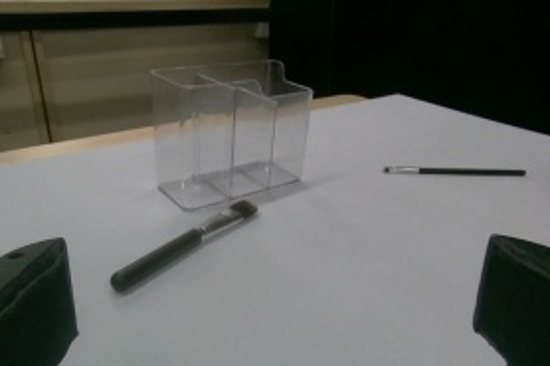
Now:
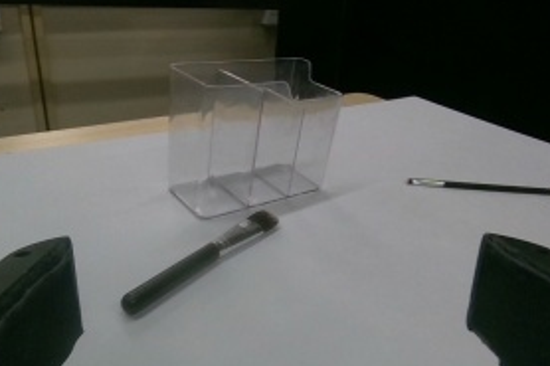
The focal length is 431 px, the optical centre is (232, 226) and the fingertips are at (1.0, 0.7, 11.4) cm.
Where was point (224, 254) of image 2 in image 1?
[206, 239]
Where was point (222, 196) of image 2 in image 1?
[206, 190]
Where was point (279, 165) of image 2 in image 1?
[261, 162]
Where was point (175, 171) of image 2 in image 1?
[161, 170]
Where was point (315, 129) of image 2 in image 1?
[289, 123]
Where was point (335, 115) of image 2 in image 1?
[307, 110]
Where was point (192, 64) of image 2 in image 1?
[172, 70]
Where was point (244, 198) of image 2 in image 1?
[226, 191]
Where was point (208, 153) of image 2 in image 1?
[190, 150]
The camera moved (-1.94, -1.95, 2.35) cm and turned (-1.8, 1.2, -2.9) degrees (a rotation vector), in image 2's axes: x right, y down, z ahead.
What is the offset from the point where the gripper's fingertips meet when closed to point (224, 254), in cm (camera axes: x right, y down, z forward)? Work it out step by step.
In image 1: (206, 239)
Lens distortion: small
Corrected for the turn = (206, 239) rotated by (1.8, -1.2, 2.9) degrees = (197, 224)
Shift in y = 224 − 254 = -30 px
Pixels from centre = 224 − 226 = -2 px
Depth = (focal length × move down − pixels from centre × move ahead) ÷ shift = (431 × (-1.95) − (-2) × 2.35) ÷ (-30) = (-840.45 − (-4.7)) ÷ (-30) = -835.75 ÷ (-30) = 27.9 cm
Right of the camera = (x − centre x) × depth ÷ focal length = (224 − 232) × 27.9 ÷ 431 = -0.5 cm
Down from the camera = (y − centre y) × depth ÷ focal length = (254 − 226) × 27.9 ÷ 431 = 1.8 cm
Offset = (right, down, depth) − fingertips = (-0.5, 1.8, 27.9) − (1.0, 0.7, 11.4) = (-1.5, 1.1, 16.5) cm
If I closed now, would that point be between the fingertips? no
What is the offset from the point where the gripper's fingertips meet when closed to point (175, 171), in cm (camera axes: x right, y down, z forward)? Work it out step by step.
In image 1: (161, 170)
Lens distortion: small
Corrected for the turn = (161, 170) rotated by (1.8, -1.2, 2.9) degrees = (155, 152)
Shift in x = 155 − 175 = -20 px
Pixels from centre = 155 − 232 = -77 px
Depth = (focal length × move right − pixels from centre × move ahead) ÷ shift = (431 × (-1.94) − (-77) × 2.35) ÷ (-20) = (-836.14 − (-180.95)) ÷ (-20) = -655.19 ÷ (-20) = 32.8 cm
Right of the camera = (x − centre x) × depth ÷ focal length = (175 − 232) × 32.8 ÷ 431 = -4.3 cm
Down from the camera = (y − centre y) × depth ÷ focal length = (171 − 226) × 32.8 ÷ 431 = -4.2 cm
Offset = (right, down, depth) − fingertips = (-4.3, -4.2, 32.8) − (1.0, 0.7, 11.4) = (-5.3, -4.9, 21.4) cm
If I closed now, would that point be between the fingertips? no
